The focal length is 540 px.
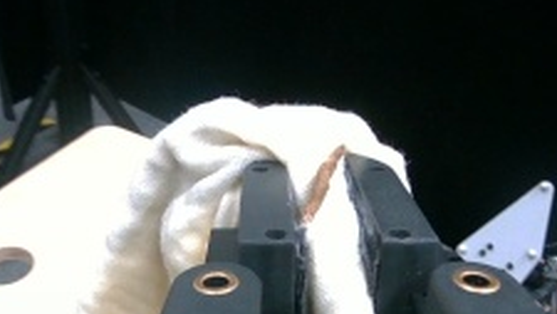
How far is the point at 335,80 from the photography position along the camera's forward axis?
1.131m

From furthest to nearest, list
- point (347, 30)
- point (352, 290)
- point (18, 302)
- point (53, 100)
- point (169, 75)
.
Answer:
point (53, 100) → point (169, 75) → point (347, 30) → point (18, 302) → point (352, 290)

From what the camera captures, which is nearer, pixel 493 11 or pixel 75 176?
pixel 75 176

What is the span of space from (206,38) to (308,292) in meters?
1.271

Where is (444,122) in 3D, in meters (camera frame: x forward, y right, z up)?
(1.012, 0.308, 0.063)

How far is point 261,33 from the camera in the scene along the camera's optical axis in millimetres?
1203

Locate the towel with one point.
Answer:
(184,208)

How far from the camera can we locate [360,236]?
9.2 cm

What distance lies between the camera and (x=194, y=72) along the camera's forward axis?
4.552ft

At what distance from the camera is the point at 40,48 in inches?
58.40

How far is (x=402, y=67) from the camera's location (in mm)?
1024

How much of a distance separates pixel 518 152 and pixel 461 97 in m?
0.137

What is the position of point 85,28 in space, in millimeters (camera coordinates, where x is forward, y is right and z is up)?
(1495, -526, 347)

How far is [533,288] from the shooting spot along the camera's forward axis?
0.384 metres

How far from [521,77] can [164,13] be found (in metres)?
0.852

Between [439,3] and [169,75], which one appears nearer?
[439,3]

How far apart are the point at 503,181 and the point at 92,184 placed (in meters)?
0.726

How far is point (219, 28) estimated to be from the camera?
4.171 feet
